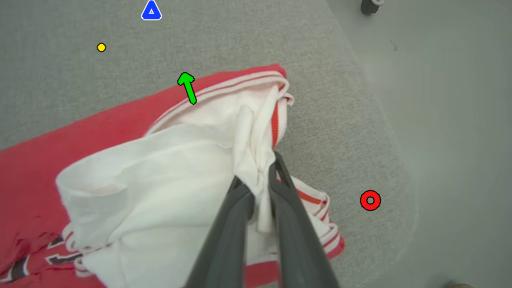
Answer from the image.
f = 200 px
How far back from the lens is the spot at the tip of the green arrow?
187 mm
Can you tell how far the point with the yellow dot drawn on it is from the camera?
184 mm
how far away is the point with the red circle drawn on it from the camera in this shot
191 mm
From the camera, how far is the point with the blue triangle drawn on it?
201 mm
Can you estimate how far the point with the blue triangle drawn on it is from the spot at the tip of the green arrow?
86 mm
